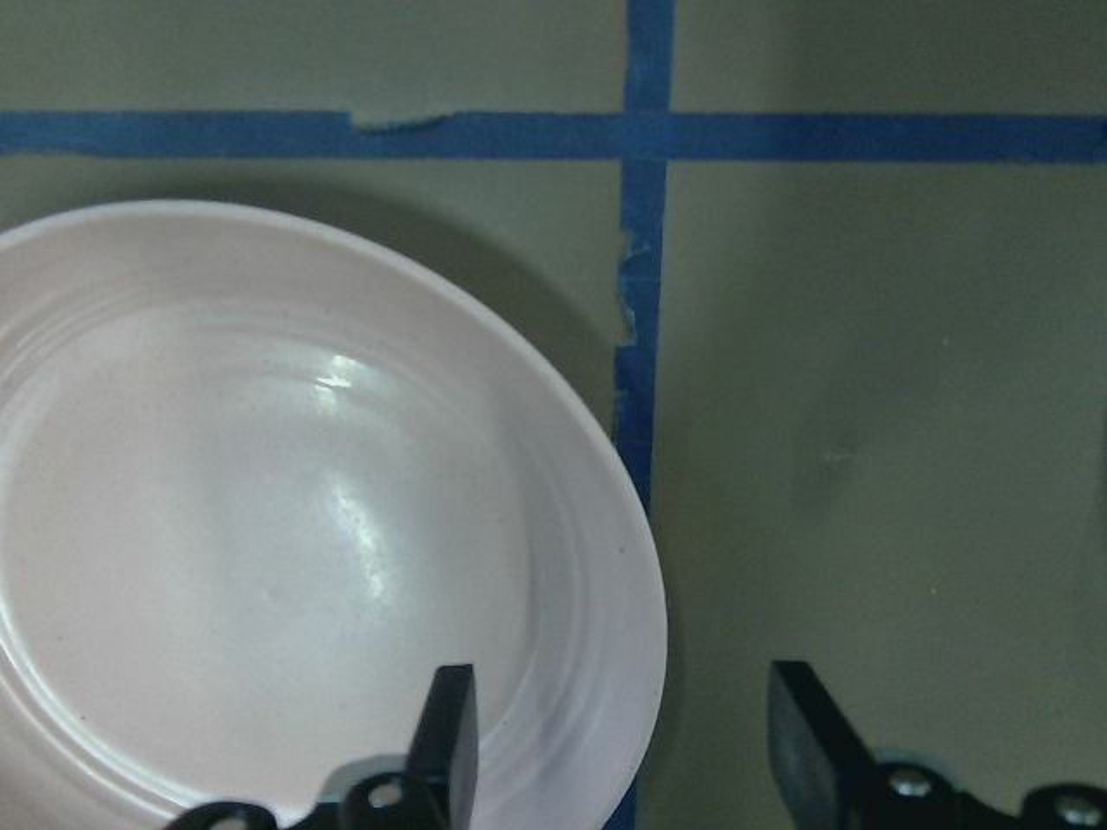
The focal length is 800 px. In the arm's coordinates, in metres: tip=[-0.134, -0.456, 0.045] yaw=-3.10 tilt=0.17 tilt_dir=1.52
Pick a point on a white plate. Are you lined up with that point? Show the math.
White plate: at (298, 483)
Spot straight below the gripper: (612, 610)
Error right in the picture ≈ -0.077 m
Error up in the picture ≈ 0.031 m
Picture right, in the arm's axes = (cos(yaw), sin(yaw)) = (cos(-3.10), sin(-3.10)) = (-0.999, -0.042)
Picture up, in the arm's axes = (-sin(yaw), cos(yaw)) = (0.042, -0.999)
Move = error right × picture right + error up × picture up = -0.077 × (-0.999, -0.042) + 0.031 × (0.042, -0.999) = (0.078, -0.028) m
Target = tip + move = (-0.134, -0.456) + (0.078, -0.028) = (-0.056, -0.484) m
Distance to move = √(0.078² + (-0.028)²) = 0.083 m
Lined up (within 0.02 m)? 0.083 ≥ 0.02, so no
